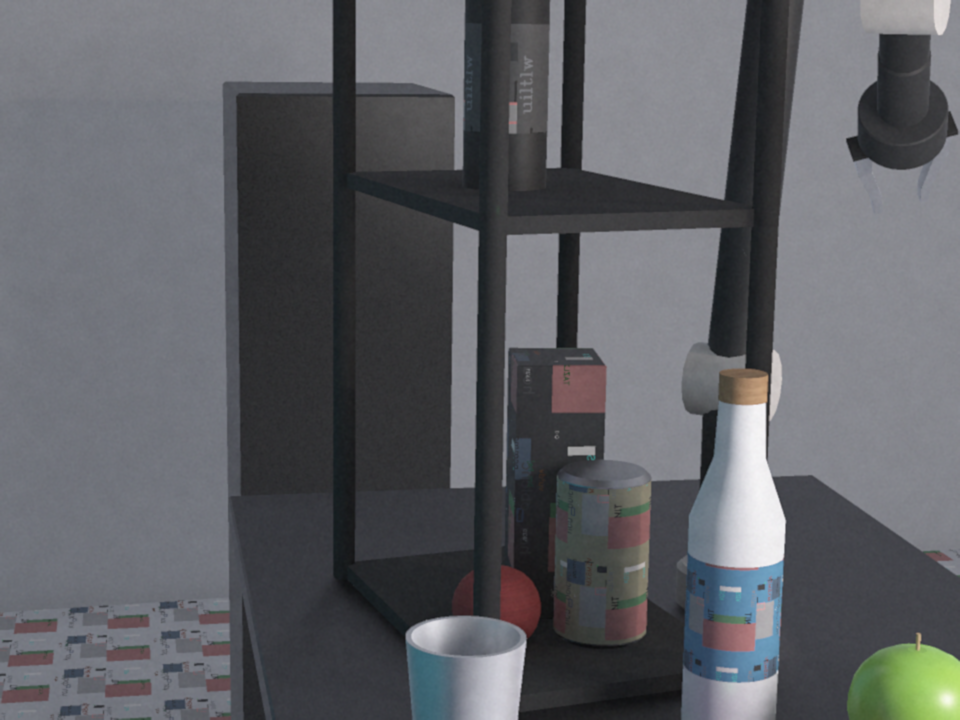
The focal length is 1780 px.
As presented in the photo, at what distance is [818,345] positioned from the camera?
3.857 metres

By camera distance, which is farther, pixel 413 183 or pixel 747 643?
pixel 413 183

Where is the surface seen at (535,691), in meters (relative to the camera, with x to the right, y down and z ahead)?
(0.036, 0.217, 1.170)

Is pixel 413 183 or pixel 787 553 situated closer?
pixel 413 183

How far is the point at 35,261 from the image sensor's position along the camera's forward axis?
341.2 centimetres

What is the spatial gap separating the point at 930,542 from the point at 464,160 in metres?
2.991

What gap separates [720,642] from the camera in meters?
1.110

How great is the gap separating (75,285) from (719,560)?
99.62 inches

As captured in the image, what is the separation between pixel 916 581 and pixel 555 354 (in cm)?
37.5

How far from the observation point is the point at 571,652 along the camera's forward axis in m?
1.241

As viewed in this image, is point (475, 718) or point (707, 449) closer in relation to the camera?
point (475, 718)

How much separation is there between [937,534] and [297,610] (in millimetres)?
2920

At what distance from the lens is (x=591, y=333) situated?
3722 mm

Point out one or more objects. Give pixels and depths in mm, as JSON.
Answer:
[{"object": "box", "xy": [543, 446], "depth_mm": 1282}]

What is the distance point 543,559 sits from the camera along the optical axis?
4.262ft

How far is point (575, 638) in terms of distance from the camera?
1249 millimetres

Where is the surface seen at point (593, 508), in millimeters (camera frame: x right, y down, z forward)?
(78, 102, 1226)

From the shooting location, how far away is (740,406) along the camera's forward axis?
1095mm
